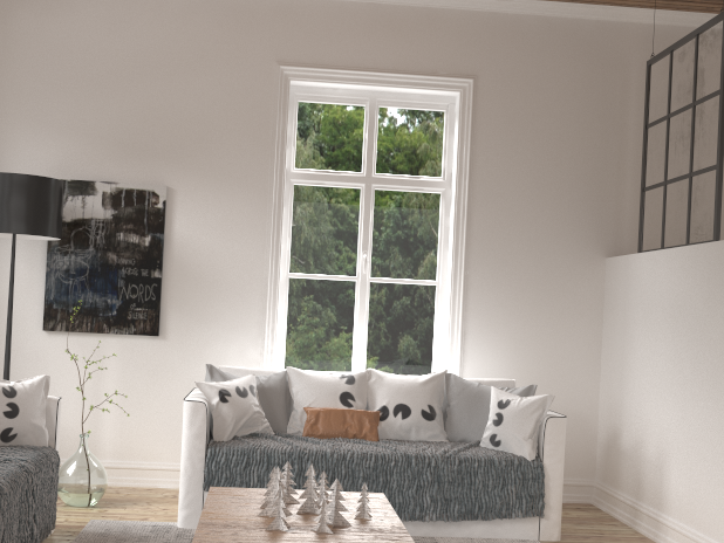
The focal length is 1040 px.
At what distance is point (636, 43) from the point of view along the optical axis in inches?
259

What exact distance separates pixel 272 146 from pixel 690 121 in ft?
7.94

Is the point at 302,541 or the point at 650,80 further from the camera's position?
the point at 650,80

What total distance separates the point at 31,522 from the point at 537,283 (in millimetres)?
3481

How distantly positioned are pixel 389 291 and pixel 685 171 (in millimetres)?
1955

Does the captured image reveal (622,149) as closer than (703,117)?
No

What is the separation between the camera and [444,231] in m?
6.60

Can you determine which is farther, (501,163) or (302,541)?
(501,163)

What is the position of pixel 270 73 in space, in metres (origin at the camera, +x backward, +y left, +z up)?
(-6.36, 0.56, 1.21)

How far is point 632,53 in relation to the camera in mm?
6571

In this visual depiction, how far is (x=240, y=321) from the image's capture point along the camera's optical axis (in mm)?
6290

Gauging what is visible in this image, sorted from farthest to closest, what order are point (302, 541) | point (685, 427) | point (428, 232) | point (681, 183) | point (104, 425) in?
point (428, 232)
point (104, 425)
point (681, 183)
point (685, 427)
point (302, 541)

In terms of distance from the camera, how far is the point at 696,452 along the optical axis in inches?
196

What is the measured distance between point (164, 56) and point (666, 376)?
11.3ft

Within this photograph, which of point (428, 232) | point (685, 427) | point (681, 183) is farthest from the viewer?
point (428, 232)

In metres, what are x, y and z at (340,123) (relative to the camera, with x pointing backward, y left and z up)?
(-6.60, 0.14, 0.94)

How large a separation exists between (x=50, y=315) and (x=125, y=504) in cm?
128

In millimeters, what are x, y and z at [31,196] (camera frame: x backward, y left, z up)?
(-5506, 1755, 400)

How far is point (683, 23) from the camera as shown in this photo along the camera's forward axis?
660cm

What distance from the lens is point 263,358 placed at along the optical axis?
20.6ft

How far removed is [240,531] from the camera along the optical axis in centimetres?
370

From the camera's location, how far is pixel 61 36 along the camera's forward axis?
20.5 feet

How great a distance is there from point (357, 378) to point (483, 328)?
3.54 ft
